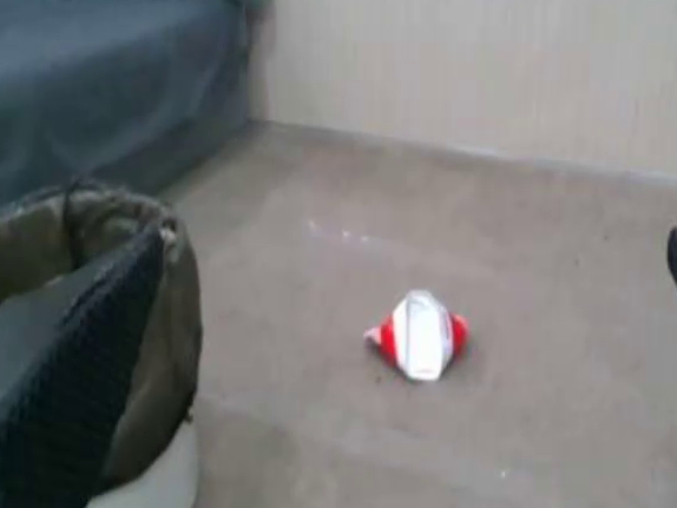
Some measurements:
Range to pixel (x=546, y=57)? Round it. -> Roughly 134 cm.
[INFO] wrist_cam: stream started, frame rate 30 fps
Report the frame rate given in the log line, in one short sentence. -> The frame rate is 30 fps.
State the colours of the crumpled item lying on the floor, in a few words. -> red and white
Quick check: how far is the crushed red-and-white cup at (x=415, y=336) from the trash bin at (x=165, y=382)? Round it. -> Roughly 38 cm.
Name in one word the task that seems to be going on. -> cleaning
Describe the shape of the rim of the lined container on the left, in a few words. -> rounded and curved
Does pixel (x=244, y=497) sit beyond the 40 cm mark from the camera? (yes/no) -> Yes.
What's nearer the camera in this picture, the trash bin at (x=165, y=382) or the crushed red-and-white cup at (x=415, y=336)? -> The trash bin.
